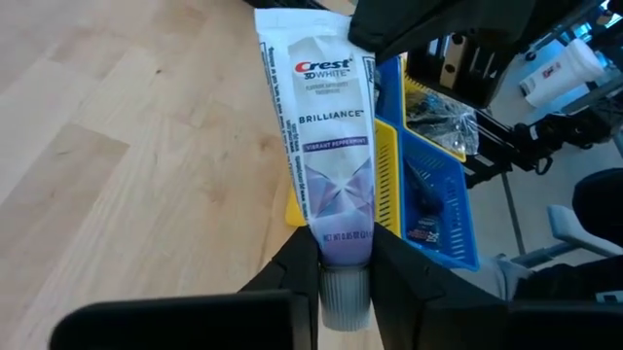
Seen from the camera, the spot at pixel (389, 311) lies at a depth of 76 millimetres.
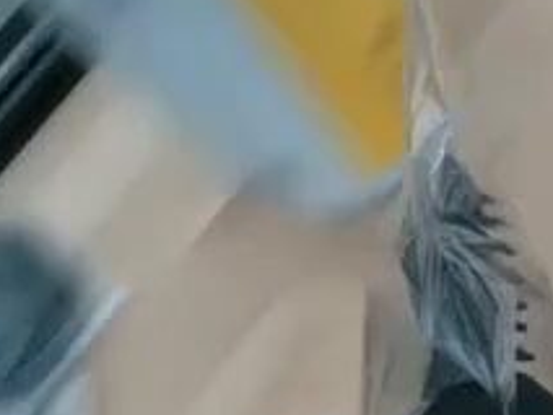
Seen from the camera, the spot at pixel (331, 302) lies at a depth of 325 millimetres.
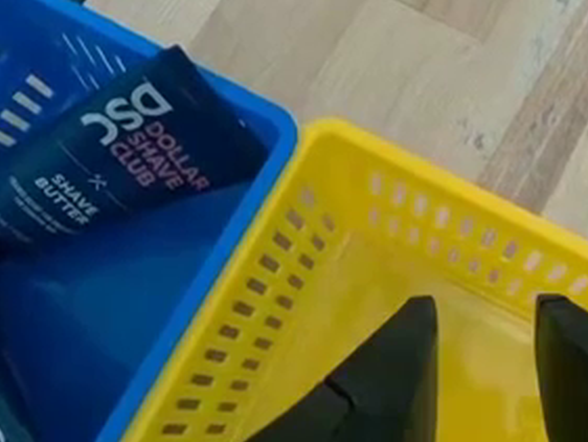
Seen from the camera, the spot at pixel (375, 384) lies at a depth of 73 millimetres.
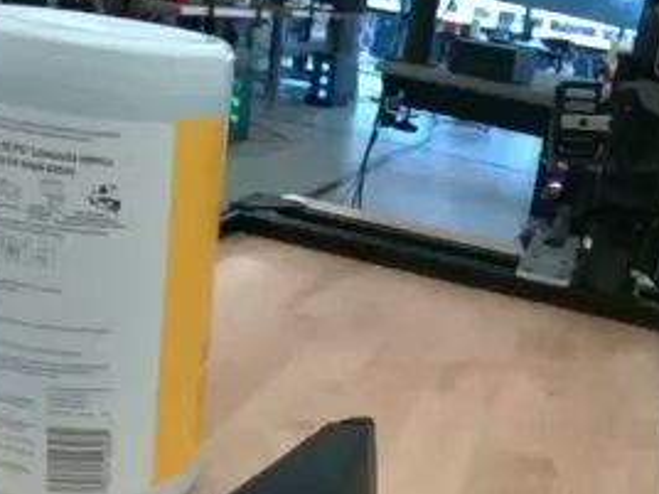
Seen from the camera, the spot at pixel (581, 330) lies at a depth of 664 millimetres.
